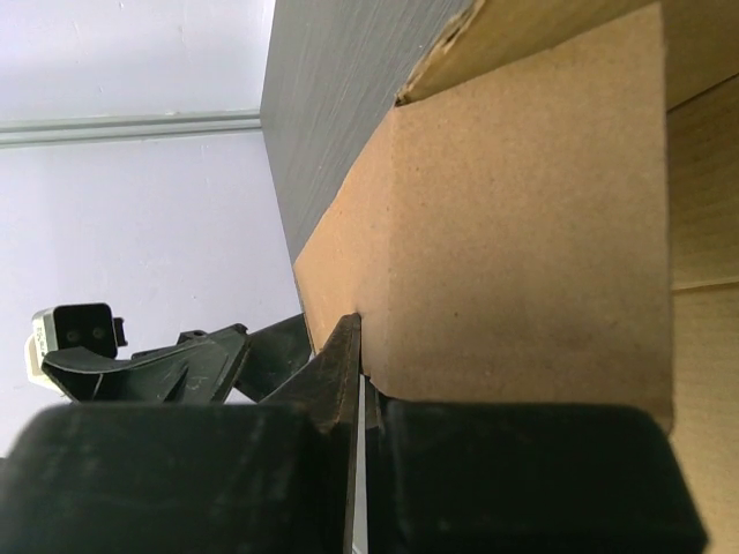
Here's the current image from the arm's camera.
nearer to lens (the spot at pixel (491, 125) / the spot at pixel (147, 83))	spot at pixel (491, 125)
nearer of the spot at pixel (286, 197) and the spot at pixel (415, 122)	spot at pixel (415, 122)
d(the spot at pixel (491, 125), the spot at pixel (415, 122)) (m)	0.015
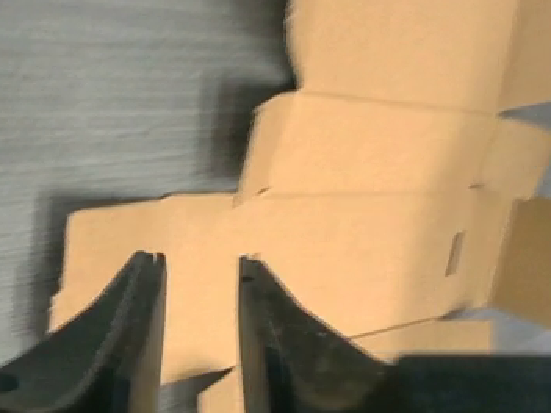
nearer to lens (the spot at pixel (22, 17) / the spot at pixel (190, 116))	spot at pixel (22, 17)
nearer of the spot at pixel (351, 79) and the spot at pixel (489, 132)	spot at pixel (351, 79)
d(the spot at pixel (22, 17), the spot at pixel (406, 205)) (m)	0.241
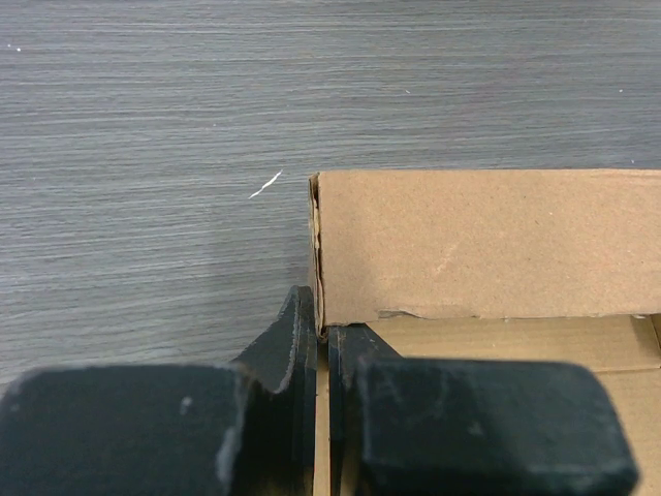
nearer to lens (the spot at pixel (29, 62) / the spot at pixel (594, 340))	spot at pixel (594, 340)
nearer of the spot at pixel (517, 426) and the spot at pixel (58, 329)	spot at pixel (517, 426)
d(the spot at pixel (29, 62), the spot at pixel (517, 426)) (m)	0.312
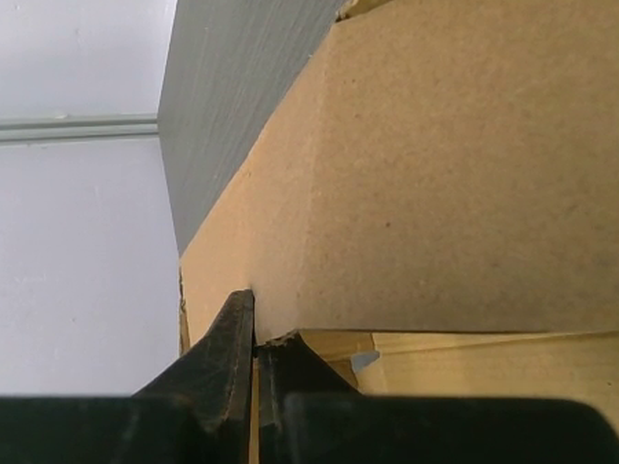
nearer to lens (the spot at pixel (43, 179) / the spot at pixel (196, 371))	spot at pixel (196, 371)
d(the spot at pixel (460, 28), the spot at pixel (588, 7)) (m)	0.017
